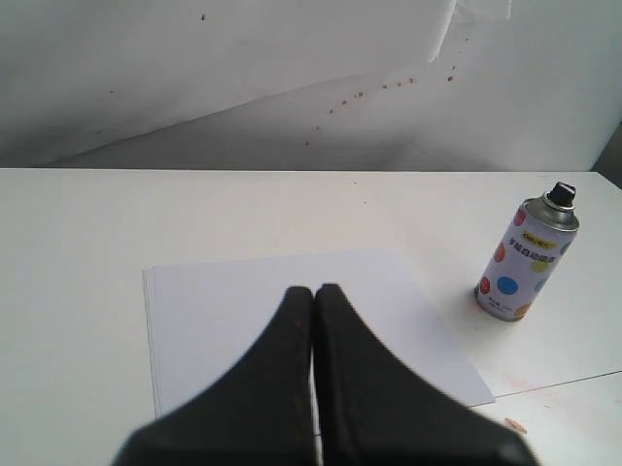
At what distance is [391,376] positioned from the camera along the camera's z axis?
7.5 cm

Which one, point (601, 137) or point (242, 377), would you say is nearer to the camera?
point (242, 377)

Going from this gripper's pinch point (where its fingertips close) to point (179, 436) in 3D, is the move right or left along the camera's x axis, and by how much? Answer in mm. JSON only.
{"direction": "left", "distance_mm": 16}

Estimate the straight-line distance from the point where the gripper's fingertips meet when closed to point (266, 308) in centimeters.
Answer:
38.0

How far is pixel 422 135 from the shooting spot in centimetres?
87.0

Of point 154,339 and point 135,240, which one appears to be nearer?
point 154,339

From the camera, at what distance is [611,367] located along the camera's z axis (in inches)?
20.60

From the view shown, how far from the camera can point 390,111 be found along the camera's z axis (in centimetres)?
81.5

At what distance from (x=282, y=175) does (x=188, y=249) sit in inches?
8.47

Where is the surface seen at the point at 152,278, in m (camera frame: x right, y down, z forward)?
(-0.160, 0.067, 0.489)

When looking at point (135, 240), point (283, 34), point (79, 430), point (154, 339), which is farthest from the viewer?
point (283, 34)

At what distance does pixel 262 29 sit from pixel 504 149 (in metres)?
0.553

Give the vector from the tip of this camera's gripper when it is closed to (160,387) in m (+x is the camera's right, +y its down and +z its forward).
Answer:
(-0.125, 0.114, 0.279)

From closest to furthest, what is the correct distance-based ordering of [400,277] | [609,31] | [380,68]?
[400,277] → [380,68] → [609,31]

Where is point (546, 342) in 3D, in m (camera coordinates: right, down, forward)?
(0.262, 0.144, 0.535)

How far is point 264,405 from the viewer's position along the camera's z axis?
0.212ft

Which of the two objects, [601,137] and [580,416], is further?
[601,137]

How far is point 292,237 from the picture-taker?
0.589 meters

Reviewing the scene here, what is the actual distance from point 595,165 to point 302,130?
0.714 metres

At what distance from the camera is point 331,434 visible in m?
0.074

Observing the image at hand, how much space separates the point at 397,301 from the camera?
53.7 centimetres

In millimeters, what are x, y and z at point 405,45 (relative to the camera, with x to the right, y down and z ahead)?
(147, -256, 738)

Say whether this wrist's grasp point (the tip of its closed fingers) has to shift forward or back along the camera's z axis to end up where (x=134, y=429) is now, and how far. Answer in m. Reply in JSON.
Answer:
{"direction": "forward", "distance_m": 0.247}

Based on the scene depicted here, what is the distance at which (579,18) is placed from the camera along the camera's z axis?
0.808 m

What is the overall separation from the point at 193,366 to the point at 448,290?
0.308 meters

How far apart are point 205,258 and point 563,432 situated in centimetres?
38.6

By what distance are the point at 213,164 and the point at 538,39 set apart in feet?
1.911
